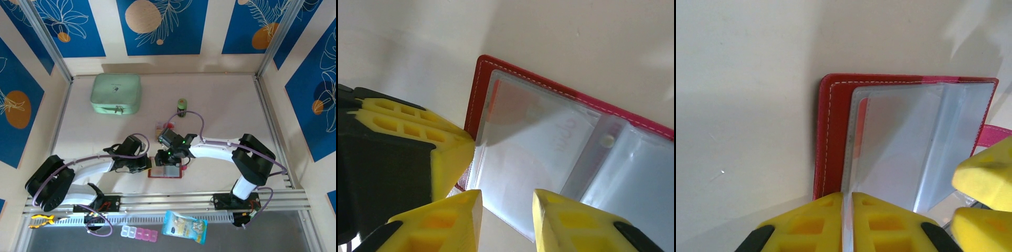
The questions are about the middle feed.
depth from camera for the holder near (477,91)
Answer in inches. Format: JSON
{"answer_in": 5.1}

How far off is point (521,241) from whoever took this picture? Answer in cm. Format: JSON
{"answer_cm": 15.2}

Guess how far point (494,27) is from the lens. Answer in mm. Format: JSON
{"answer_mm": 113}

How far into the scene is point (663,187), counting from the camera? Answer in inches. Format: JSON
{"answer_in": 3.4}

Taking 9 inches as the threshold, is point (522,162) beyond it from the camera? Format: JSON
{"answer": false}

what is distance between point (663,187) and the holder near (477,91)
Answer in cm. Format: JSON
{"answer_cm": 10.6}

